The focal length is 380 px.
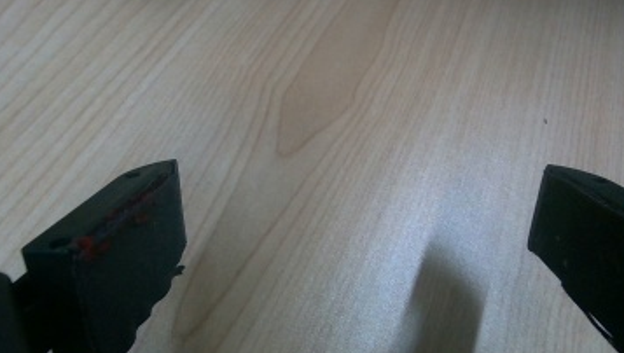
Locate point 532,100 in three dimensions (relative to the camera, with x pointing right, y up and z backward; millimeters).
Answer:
(86, 30, -144)

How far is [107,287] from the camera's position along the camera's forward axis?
0.207 feet

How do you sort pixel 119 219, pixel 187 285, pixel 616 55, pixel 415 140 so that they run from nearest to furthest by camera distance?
pixel 119 219 → pixel 187 285 → pixel 415 140 → pixel 616 55

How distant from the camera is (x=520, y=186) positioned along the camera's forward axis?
127mm

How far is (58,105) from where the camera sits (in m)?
0.123

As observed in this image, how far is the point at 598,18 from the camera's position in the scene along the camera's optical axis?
0.168 meters

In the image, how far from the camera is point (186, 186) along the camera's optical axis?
0.379ft

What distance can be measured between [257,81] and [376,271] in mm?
76

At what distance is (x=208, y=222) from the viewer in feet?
0.365

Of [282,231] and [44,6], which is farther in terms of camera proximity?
[44,6]

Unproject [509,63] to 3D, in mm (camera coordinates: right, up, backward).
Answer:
(80, 46, -151)

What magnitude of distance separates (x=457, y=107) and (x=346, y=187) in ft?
0.180

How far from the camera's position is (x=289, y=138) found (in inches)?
4.95

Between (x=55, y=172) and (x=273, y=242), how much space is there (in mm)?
68

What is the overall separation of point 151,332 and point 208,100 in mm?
73

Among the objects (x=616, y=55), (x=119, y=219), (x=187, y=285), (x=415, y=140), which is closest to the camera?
(x=119, y=219)

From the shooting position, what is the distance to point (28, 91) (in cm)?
12.3

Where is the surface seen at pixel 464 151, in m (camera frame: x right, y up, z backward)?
(0.053, 0.009, -0.131)

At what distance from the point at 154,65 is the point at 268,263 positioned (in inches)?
3.16

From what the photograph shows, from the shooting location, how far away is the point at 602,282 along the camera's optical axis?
0.229 feet

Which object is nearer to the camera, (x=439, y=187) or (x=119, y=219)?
(x=119, y=219)

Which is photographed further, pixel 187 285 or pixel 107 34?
pixel 107 34

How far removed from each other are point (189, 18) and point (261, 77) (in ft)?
0.127
